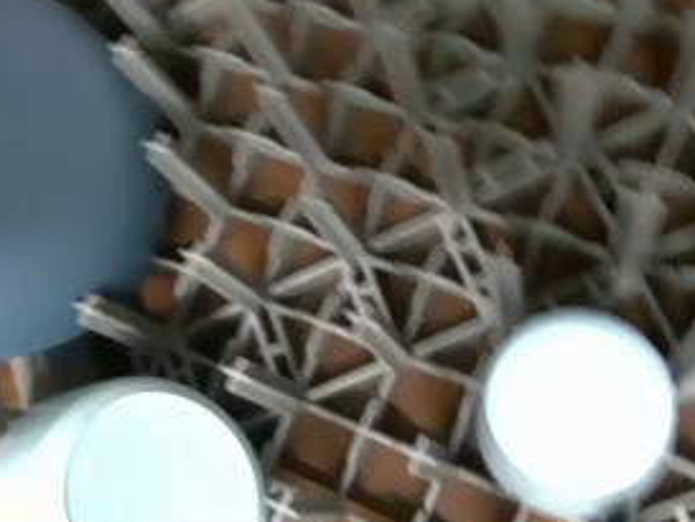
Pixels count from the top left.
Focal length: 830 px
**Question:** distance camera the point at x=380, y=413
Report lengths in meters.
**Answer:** Approximately 0.380 m

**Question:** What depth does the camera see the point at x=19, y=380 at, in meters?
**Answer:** Approximately 0.350 m

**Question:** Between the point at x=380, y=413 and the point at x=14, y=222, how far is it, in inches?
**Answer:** Approximately 7.1 in

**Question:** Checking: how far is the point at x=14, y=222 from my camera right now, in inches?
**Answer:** Approximately 12.7 in

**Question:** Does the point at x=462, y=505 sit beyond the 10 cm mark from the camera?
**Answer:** Yes

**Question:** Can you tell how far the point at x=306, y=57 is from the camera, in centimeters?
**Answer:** Approximately 43.9 cm

